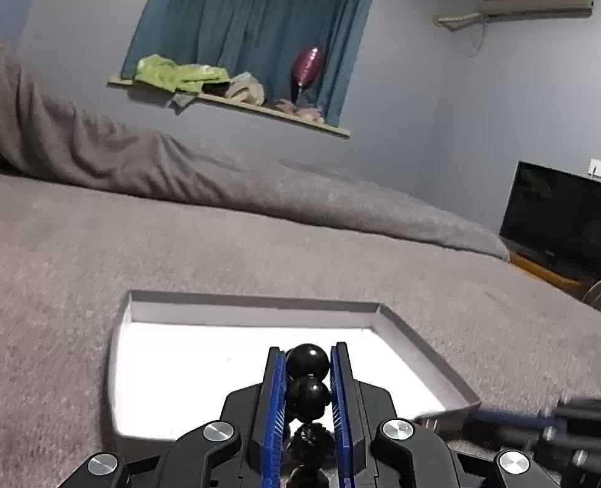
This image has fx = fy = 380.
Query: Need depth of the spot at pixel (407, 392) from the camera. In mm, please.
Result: around 343mm
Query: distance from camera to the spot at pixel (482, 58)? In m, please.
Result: around 2.362m
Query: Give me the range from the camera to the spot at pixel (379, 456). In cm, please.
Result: around 7.4cm
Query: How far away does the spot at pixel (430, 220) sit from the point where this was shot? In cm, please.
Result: around 115.7cm
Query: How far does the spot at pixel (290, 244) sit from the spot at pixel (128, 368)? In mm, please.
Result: around 520mm
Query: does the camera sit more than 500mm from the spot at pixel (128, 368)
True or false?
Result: false
